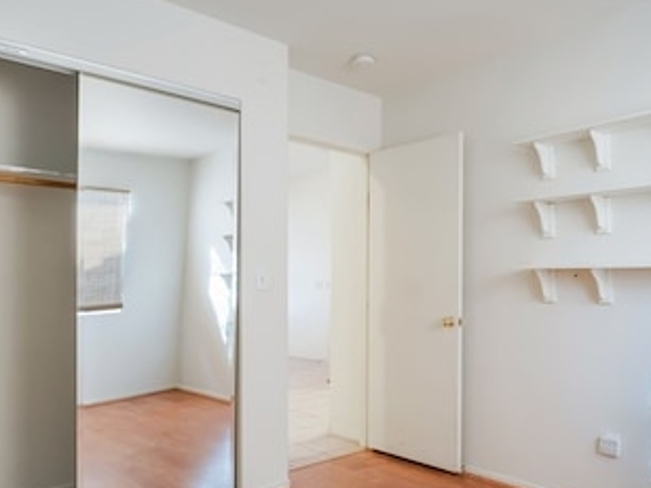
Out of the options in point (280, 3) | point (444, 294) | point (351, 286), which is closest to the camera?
point (280, 3)

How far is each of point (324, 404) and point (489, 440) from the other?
235 centimetres

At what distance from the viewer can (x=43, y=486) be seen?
3146mm

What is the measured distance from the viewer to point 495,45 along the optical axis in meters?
3.30

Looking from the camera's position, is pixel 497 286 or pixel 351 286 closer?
pixel 497 286

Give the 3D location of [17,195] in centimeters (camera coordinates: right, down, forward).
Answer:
(-160, -24, 311)

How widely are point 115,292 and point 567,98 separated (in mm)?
2611

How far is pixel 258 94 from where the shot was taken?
10.6ft

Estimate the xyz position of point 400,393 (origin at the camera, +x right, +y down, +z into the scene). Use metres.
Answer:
(0.54, 1.05, 3.76)

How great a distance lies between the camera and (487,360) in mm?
3348

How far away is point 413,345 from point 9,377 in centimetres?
236

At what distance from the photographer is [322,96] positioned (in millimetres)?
3839

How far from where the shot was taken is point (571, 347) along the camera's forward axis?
292 cm

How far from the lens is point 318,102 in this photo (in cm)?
382

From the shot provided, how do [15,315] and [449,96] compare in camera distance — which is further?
[449,96]

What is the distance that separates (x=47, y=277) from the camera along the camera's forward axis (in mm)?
3222

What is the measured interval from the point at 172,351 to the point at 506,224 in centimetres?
206

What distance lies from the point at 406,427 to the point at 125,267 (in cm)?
209

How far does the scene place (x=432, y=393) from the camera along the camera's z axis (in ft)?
11.6

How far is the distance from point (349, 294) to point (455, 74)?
1742mm

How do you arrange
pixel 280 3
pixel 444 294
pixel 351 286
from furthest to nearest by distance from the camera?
pixel 351 286 → pixel 444 294 → pixel 280 3

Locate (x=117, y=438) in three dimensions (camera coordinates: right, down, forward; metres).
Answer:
(-1.04, 0.99, 2.84)
